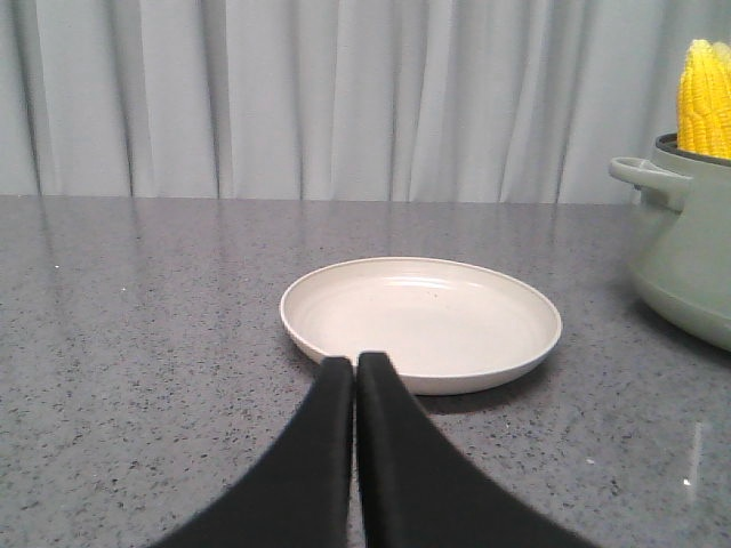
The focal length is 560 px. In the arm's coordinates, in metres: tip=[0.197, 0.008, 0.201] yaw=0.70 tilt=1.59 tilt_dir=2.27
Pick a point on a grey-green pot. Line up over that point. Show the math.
Grey-green pot: at (681, 250)
Where the gripper would land: below the picture
Offset right in the picture: about 0.232 m
Offset up in the picture: about 0.260 m
Picture right, in the arm's axes = (cos(yaw), sin(yaw)) = (cos(0.70), sin(0.70)) = (0.765, 0.644)
Picture up, in the arm's axes = (-sin(yaw), cos(yaw)) = (-0.644, 0.765)
Move = offset right * picture right + offset up * picture up = 0.232 * (0.765, 0.644) + 0.260 * (-0.644, 0.765) = (0.010, 0.348) m
New position = tip + move = (0.197, 0.008) + (0.010, 0.348) = (0.207, 0.356) m
Distance to move = sqrt(0.010^2 + 0.348^2) = 0.348 m
Already lined up (within 0.02 m)? 0.348 >= 0.02, so no
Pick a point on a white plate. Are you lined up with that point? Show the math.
White plate: at (460, 328)
Where the gripper would land: below the picture
Offset right in the picture: about 0.087 m
Offset up in the picture: about 0.267 m
Picture right, in the arm's axes = (cos(yaw), sin(yaw)) = (cos(0.70), sin(0.70)) = (0.765, 0.644)
Picture up, in the arm's axes = (-sin(yaw), cos(yaw)) = (-0.644, 0.765)
Move = offset right * picture right + offset up * picture up = 0.087 * (0.765, 0.644) + 0.267 * (-0.644, 0.765) = (-0.105, 0.260) m
New position = tip + move = (0.197, 0.008) + (-0.105, 0.260) = (0.092, 0.268) m
Distance to move = sqrt((-0.105)^2 + 0.260^2) = 0.280 m
Lined up (within 0.02 m)? 0.280 >= 0.02, so no
